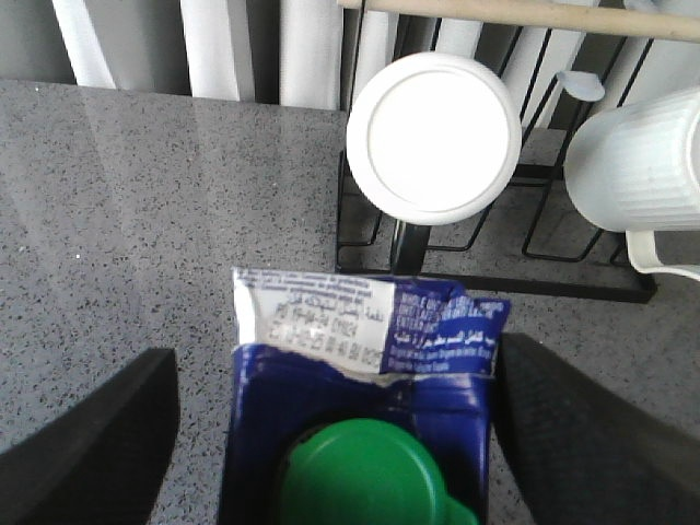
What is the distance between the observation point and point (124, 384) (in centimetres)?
9.0

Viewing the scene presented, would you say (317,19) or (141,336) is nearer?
(141,336)

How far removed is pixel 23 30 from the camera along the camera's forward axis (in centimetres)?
48.4

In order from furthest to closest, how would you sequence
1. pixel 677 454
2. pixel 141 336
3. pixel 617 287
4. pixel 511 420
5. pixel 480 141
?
pixel 617 287 → pixel 141 336 → pixel 480 141 → pixel 511 420 → pixel 677 454

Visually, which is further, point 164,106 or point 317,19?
point 164,106

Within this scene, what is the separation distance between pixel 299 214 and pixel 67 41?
267 mm

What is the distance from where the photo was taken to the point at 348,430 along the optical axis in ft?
0.343

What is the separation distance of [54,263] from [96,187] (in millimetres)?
75

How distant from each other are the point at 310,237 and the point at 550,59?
0.260 meters

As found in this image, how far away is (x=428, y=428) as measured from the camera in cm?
11.3

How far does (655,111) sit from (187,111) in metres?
0.373

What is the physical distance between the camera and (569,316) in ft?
1.209

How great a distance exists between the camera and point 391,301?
0.402 ft

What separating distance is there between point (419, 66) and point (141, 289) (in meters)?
0.228

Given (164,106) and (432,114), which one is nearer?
(432,114)

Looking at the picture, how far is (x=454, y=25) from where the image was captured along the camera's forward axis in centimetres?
40.8

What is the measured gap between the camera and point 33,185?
41.0cm

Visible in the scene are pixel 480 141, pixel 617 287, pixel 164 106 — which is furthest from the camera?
pixel 164 106

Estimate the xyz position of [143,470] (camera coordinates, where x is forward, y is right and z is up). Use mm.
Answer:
(89, -34, -38)

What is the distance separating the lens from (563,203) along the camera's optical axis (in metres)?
0.438

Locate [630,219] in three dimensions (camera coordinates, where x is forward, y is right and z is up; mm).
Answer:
(314, 163, 11)

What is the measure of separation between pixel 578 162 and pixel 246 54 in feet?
0.961

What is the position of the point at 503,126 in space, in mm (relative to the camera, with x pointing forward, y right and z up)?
(256, 73, 53)
